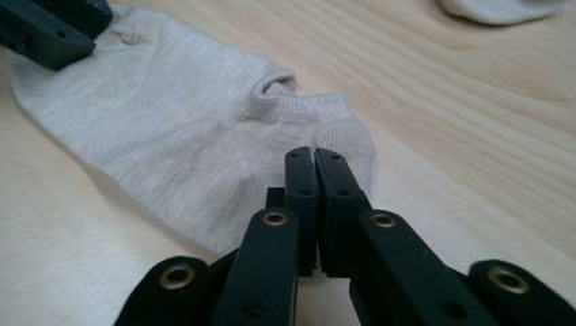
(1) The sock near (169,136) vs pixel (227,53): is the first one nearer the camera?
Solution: yes
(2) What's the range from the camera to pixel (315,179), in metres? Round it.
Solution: about 0.08 m
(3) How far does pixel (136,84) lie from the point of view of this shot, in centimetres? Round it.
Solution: about 12 cm
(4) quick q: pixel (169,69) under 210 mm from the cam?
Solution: yes
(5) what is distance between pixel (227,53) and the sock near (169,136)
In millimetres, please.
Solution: about 53 mm
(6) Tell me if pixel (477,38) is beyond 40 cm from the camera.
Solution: no
